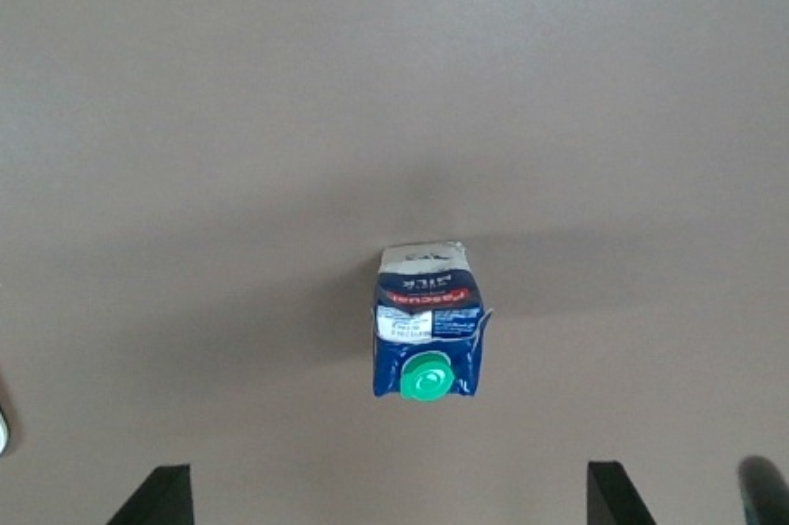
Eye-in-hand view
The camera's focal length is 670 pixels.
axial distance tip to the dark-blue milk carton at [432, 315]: 25 cm
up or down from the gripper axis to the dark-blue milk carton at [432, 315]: Down
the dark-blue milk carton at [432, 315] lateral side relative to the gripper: Right
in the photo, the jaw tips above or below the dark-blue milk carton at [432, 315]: Below
